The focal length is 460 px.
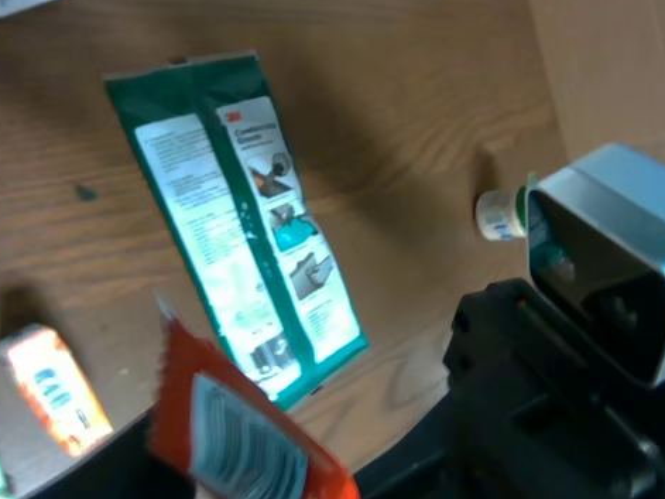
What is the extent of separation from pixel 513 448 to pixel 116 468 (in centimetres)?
5.6

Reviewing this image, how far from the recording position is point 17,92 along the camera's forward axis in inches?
11.69

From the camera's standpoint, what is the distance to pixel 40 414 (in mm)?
252

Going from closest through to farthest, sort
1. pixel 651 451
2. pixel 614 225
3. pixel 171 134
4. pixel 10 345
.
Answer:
pixel 614 225 < pixel 651 451 < pixel 10 345 < pixel 171 134

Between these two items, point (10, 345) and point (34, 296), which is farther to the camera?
point (34, 296)

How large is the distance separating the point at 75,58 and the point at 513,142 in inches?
23.96

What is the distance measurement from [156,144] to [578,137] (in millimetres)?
794

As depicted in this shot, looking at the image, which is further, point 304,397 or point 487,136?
point 487,136

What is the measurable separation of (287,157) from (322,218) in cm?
6.9

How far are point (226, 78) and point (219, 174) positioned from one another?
90mm

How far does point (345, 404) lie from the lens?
0.453 m

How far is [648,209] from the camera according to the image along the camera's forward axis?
95 mm

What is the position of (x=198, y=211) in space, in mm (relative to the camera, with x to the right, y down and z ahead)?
(-107, -30, 363)

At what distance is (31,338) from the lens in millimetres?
247

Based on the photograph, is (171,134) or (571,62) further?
(571,62)

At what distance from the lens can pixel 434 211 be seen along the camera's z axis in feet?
1.871

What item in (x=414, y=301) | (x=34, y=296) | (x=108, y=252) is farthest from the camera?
(x=414, y=301)

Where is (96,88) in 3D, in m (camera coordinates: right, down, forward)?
(-0.173, -0.118, 0.329)

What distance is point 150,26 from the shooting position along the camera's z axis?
0.359 metres

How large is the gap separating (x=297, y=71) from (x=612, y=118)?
0.638 meters

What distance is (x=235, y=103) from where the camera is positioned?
39.4 cm

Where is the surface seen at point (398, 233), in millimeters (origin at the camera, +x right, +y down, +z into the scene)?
(75, -18, 524)

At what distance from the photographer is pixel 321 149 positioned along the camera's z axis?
46.2 cm
